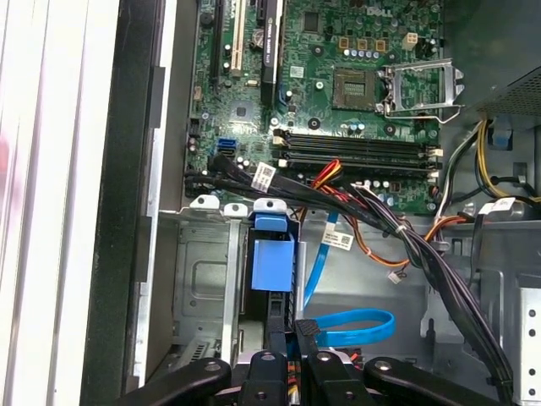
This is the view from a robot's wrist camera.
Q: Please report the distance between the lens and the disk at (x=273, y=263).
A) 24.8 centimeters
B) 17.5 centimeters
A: B
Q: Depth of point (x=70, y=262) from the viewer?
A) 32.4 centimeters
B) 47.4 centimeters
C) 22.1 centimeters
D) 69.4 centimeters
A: A
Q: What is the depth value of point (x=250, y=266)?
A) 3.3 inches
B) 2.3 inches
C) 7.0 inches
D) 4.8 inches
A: C
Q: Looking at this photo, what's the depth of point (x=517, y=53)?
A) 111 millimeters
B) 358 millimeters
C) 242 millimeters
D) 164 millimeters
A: C
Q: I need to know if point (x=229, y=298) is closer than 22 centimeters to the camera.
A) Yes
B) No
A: A
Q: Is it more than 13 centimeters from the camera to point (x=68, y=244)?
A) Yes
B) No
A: A
